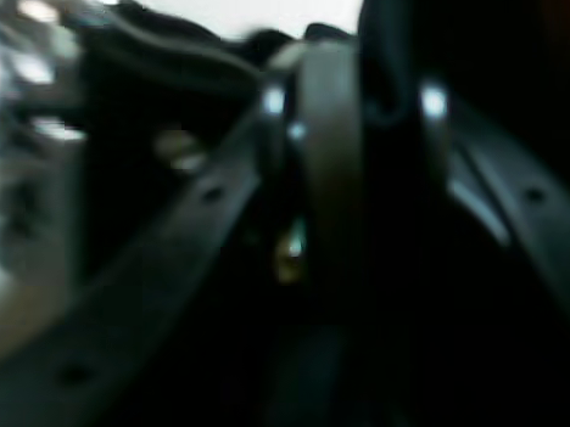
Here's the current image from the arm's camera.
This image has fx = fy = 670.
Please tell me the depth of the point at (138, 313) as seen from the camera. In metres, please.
0.069 m
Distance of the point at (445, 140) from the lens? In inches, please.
3.6 in
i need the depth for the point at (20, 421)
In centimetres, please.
5.6 cm
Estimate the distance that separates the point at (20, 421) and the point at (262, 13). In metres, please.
0.255 m
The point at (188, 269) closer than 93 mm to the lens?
yes
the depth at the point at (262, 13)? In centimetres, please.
28.9 cm
